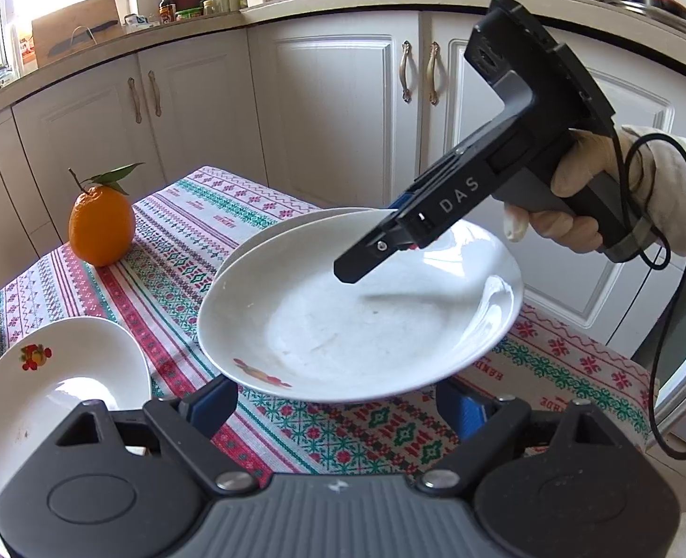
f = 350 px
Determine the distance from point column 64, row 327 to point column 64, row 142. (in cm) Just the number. 79.5
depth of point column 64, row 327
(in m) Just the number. 0.199
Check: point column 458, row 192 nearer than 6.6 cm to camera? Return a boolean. False
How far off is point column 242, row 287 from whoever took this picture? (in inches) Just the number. 7.6
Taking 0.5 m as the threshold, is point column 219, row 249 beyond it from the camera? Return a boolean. False
